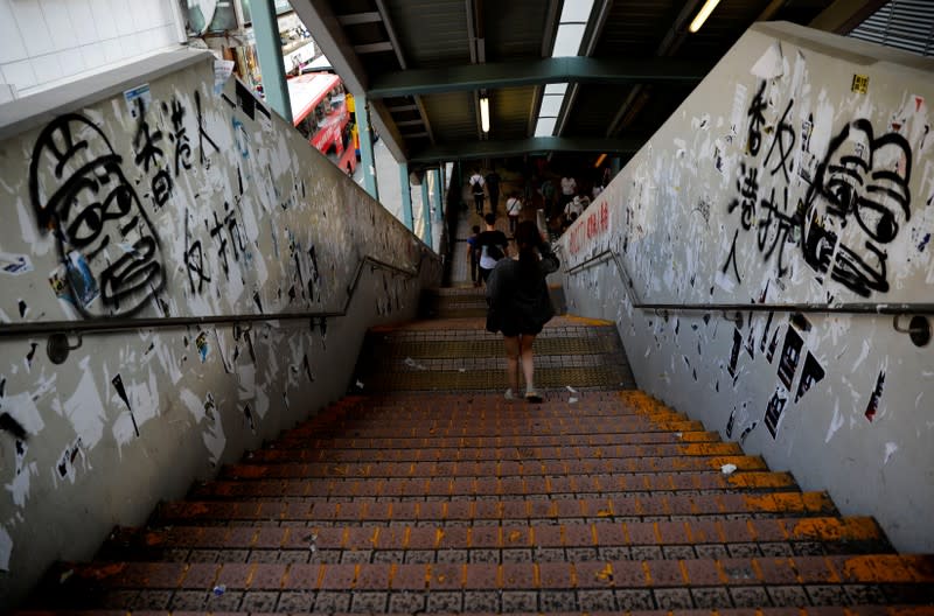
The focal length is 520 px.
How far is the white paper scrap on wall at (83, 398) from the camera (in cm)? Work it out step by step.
Endpoints: (78, 364), (102, 435)
Real size ~ 27.6 cm
Apparent size = sqrt((102 - 78)**2 + (435 - 364)**2) = 75 px
Depth = focal length * real size / apparent size = 520 * 27.6 / 75 = 191.4 cm
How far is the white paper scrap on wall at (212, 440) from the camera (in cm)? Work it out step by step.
Endpoints: (206, 414), (218, 463)
Real size ~ 27.1 cm
Apparent size = sqrt((218 - 206)**2 + (463 - 414)**2) = 50 px
Depth = focal length * real size / apparent size = 520 * 27.1 / 50 = 281.8 cm
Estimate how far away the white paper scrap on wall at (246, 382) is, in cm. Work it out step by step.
Endpoints: (246, 365), (248, 400)
Real size ~ 21.4 cm
Apparent size = sqrt((248 - 246)**2 + (400 - 365)**2) = 35 px
Depth = focal length * real size / apparent size = 520 * 21.4 / 35 = 317.9 cm
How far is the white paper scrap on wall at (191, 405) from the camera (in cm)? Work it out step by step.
Endpoints: (181, 388), (204, 417)
Real size ~ 18.1 cm
Apparent size = sqrt((204 - 181)**2 + (417 - 388)**2) = 37 px
Depth = focal length * real size / apparent size = 520 * 18.1 / 37 = 254.4 cm
